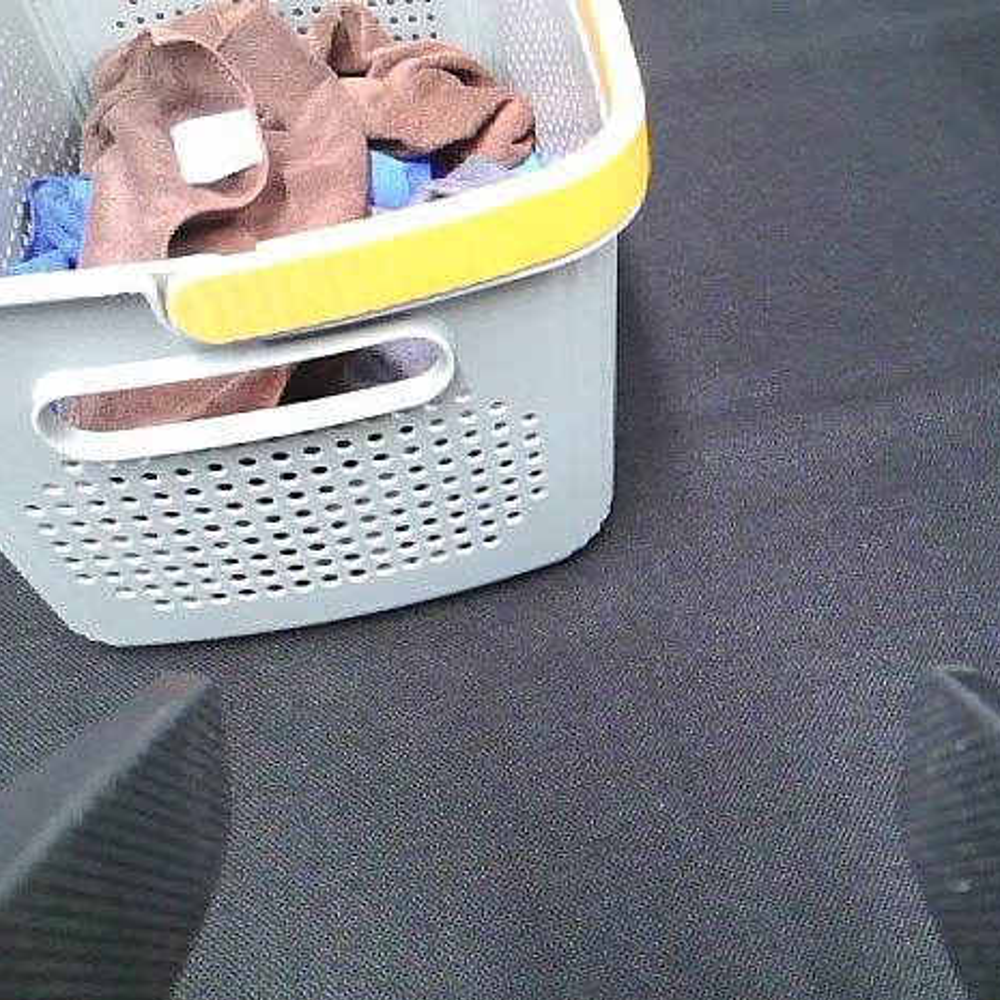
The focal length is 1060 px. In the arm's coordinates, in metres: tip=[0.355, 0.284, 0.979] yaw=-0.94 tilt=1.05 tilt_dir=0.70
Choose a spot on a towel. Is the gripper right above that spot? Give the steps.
Towel: pixel (181, 162)
Going straight down, the gripper lands: below the image
Error right in the image ≈ -0.177 m
Error up in the image ≈ 0.344 m
Image right, in the arm's axes = (cos(yaw), sin(yaw)) = (cos(-0.94), sin(-0.94)) = (0.590, -0.808)
Image up, in the arm's axes = (-sin(yaw), cos(yaw)) = (0.808, 0.590)
Move = error right · image right + error up · image up = -0.177 · (0.590, -0.808) + 0.344 · (0.808, 0.590) = (0.174, 0.346) m
Target = tip + move = (0.355, 0.284) + (0.174, 0.346) = (0.529, 0.630) m
Length of the move = √(0.174² + 0.346²) = 0.387 m
Lined up (within 0.02 m)? 0.387 ≥ 0.02, so no
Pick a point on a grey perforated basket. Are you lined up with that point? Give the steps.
Grey perforated basket: pixel (310, 519)
Going straight down, the gripper lands: below the image
Error right in the image ≈ -0.103 m
Error up in the image ≈ 0.168 m
Image right, in the arm's axes = (cos(yaw), sin(yaw)) = (cos(-0.94), sin(-0.94)) = (0.590, -0.808)
Image up, in the arm's axes = (-sin(yaw), cos(yaw)) = (0.808, 0.590)
Move = error right · image right + error up · image up = -0.103 · (0.590, -0.808) + 0.168 · (0.808, 0.590) = (0.075, 0.182) m
Target = tip + move = (0.355, 0.284) + (0.075, 0.182) = (0.430, 0.466) m
Length of the move = √(0.075² + 0.182²) = 0.197 m
Lined up (within 0.02 m)? 0.197 ≥ 0.02, so no
